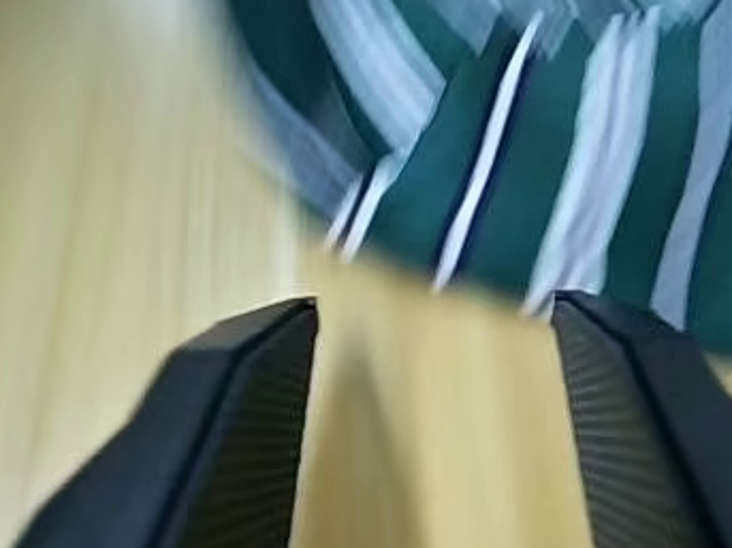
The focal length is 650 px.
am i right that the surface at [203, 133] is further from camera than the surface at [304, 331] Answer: Yes
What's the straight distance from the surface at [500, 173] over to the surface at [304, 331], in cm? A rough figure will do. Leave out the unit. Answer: 6
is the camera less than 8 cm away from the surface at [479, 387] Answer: No
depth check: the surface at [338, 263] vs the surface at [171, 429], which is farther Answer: surface at [338, 263]
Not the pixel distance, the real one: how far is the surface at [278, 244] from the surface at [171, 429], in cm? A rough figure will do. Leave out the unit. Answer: 7
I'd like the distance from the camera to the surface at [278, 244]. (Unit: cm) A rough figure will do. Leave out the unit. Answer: 14
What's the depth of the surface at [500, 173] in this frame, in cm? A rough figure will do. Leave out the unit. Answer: 14
